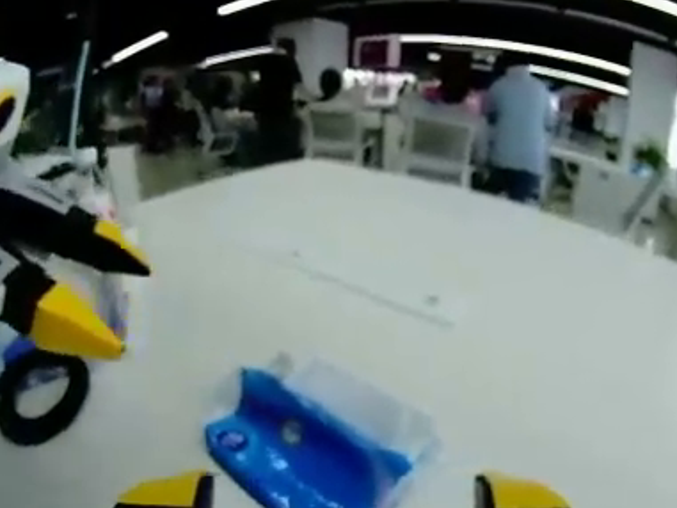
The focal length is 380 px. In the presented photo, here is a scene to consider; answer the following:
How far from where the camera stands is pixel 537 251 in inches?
22.50

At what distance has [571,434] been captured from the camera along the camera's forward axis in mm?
232

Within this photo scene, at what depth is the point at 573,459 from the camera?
20.9 cm

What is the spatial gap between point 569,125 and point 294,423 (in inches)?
227.82

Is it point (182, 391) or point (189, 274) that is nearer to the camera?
point (182, 391)

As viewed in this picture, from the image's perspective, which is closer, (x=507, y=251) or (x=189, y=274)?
(x=189, y=274)

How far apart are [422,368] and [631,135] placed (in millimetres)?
5585

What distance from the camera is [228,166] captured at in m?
4.173

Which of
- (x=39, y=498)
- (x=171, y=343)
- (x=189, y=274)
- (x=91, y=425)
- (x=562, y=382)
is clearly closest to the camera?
(x=39, y=498)

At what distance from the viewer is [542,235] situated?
643mm

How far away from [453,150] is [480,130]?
242 mm

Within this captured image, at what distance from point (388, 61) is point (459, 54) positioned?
2.145 feet

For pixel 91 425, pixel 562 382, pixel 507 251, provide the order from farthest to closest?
pixel 507 251
pixel 562 382
pixel 91 425

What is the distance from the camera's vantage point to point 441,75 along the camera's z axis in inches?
118.86

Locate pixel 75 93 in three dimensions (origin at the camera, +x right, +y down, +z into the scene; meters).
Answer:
(-0.526, -0.354, 0.580)

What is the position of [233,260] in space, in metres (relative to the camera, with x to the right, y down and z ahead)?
(-0.143, 0.006, 0.501)

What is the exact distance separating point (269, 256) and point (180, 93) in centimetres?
567.4

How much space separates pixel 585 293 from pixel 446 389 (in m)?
0.306

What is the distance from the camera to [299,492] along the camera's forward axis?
187mm

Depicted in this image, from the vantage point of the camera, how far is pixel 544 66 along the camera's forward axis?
174.09 inches

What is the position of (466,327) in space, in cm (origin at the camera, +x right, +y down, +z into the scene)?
(13.2, 7.3, 36.6)

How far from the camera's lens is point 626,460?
7.80 inches

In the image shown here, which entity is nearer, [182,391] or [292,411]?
[292,411]
